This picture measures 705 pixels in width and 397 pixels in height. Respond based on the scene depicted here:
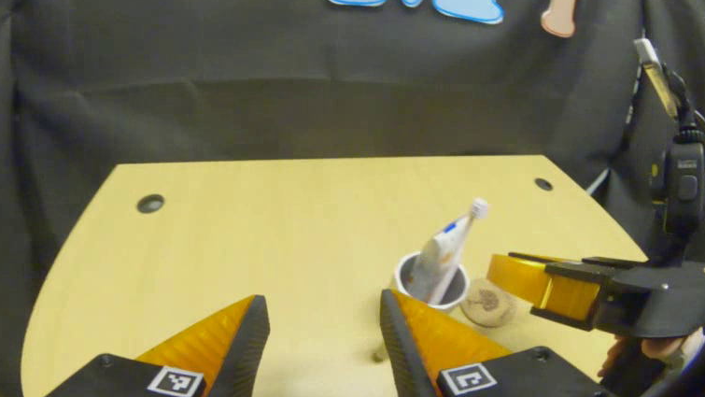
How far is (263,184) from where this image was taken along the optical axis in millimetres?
566

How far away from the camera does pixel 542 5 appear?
48.2 centimetres

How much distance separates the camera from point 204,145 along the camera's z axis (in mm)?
651

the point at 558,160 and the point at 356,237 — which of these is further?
the point at 558,160

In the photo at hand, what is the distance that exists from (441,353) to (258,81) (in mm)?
637

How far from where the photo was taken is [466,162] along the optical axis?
0.75 meters

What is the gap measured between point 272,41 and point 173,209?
429mm

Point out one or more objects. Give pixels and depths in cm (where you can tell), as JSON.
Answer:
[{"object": "toothbrush", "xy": [474, 213]}, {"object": "toothpaste", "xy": [437, 256]}, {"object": "coaster", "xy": [487, 302], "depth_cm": 38.2}]

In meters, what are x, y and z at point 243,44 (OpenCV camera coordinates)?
(-0.222, -0.359, 0.504)

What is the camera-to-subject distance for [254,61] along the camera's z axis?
535mm

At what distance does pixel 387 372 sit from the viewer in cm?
28.6

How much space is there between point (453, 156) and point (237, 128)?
564 mm

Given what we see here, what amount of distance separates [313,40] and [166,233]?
0.51 m

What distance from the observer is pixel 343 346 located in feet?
1.02

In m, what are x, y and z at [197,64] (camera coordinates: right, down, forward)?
(-0.331, -0.322, 0.512)

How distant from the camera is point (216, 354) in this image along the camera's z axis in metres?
0.09

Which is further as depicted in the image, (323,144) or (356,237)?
(323,144)
